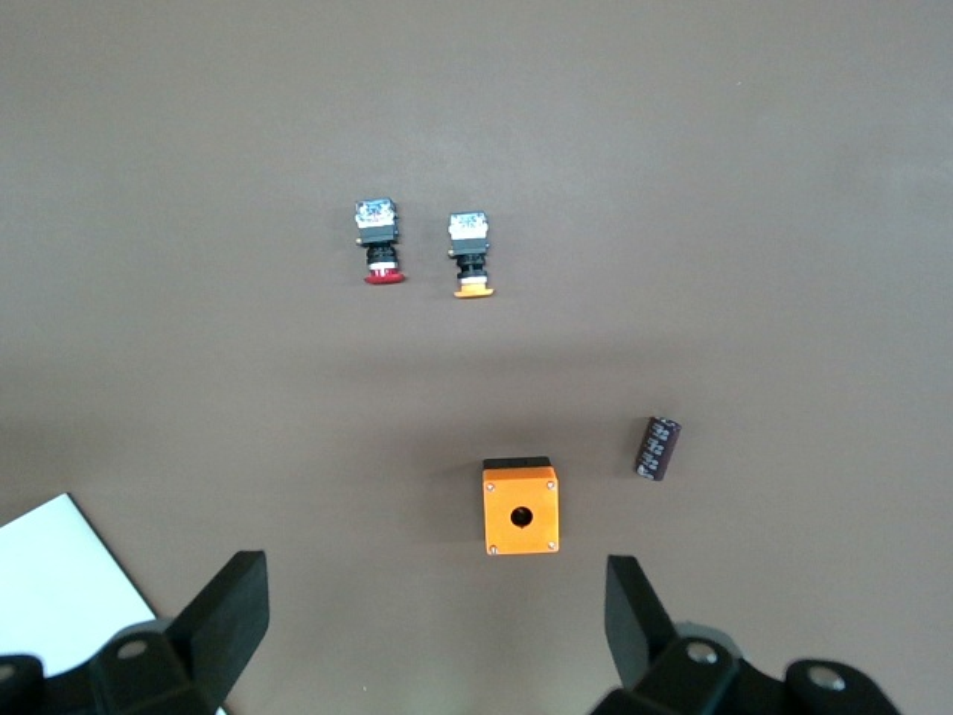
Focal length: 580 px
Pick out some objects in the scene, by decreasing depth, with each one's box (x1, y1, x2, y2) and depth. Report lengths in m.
1. black cylindrical capacitor: [634, 417, 682, 481]; 0.598 m
2. yellow push button switch: [482, 457, 560, 556]; 0.562 m
3. white flat panel: [0, 495, 153, 676]; 0.550 m

